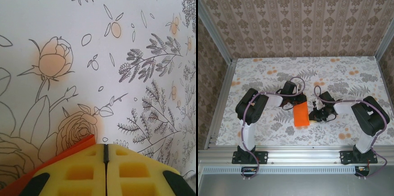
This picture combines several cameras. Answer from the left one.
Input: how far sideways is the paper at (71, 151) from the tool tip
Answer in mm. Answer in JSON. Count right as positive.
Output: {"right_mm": -16}
